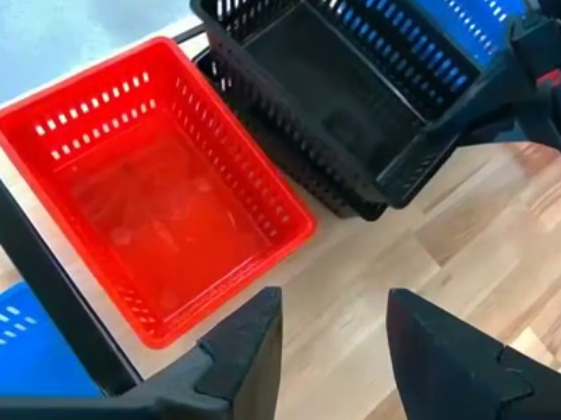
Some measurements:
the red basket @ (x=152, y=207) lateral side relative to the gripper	left
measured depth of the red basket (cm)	30.6
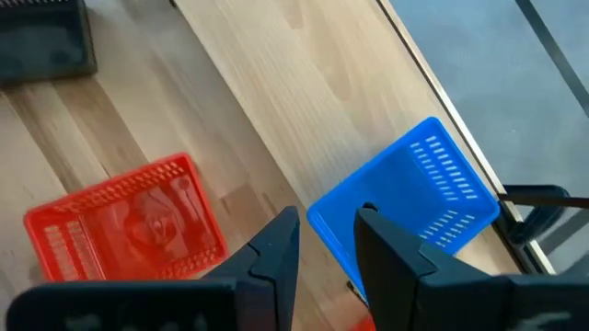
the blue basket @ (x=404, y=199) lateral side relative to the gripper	right
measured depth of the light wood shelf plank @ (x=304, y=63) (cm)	32.4
